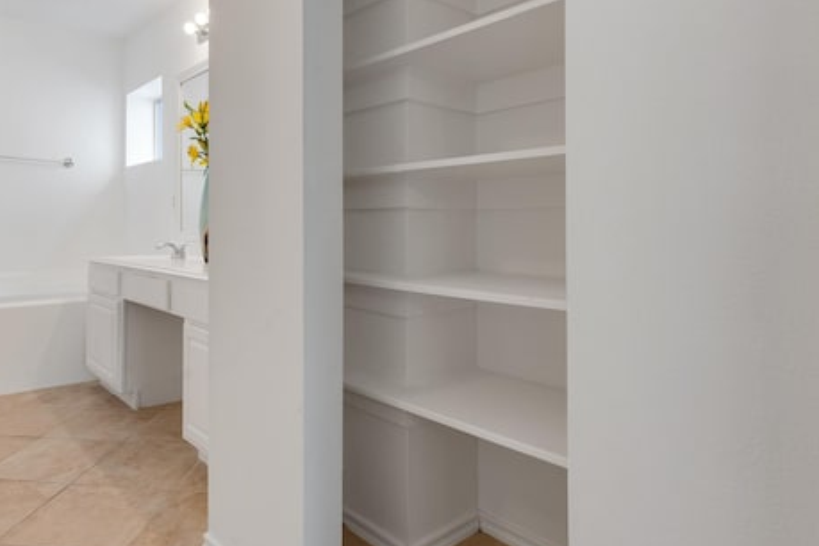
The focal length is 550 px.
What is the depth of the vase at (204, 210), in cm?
229.8
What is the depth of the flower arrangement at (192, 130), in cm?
227.7
